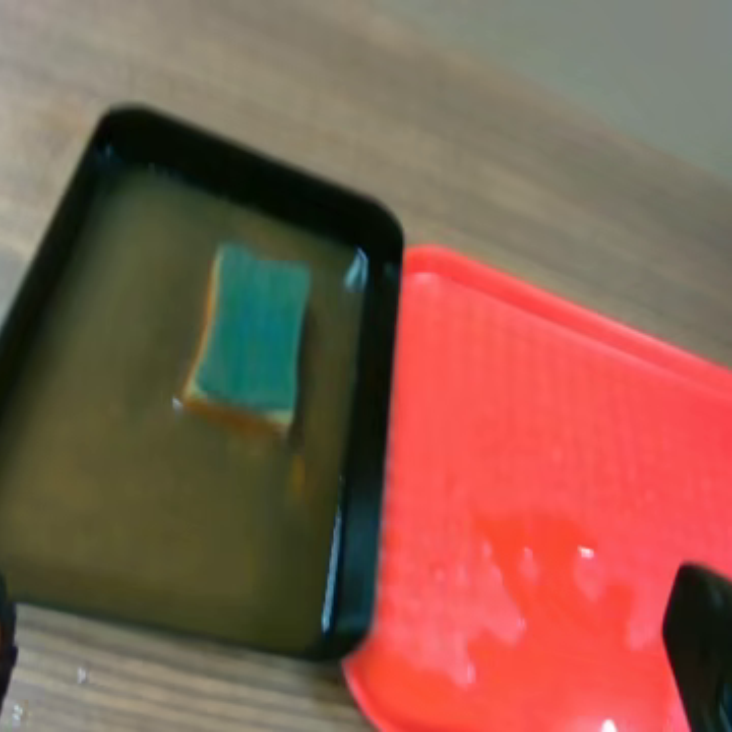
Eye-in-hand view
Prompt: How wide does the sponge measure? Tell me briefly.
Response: 50 mm wide.

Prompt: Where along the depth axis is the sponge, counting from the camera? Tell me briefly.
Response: It's roughly 325 mm from the lens.

